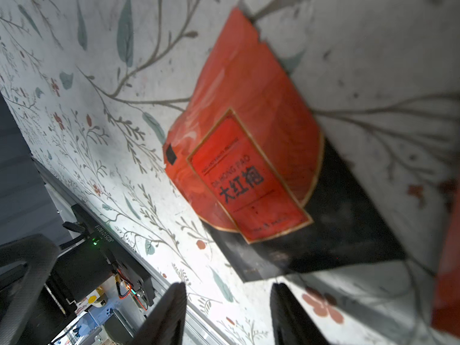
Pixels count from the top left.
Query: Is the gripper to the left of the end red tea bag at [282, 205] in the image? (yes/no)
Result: yes
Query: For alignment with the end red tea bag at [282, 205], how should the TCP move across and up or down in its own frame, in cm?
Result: right 2.1 cm, then up 4.1 cm
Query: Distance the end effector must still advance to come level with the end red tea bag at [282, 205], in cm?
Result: about 0.7 cm
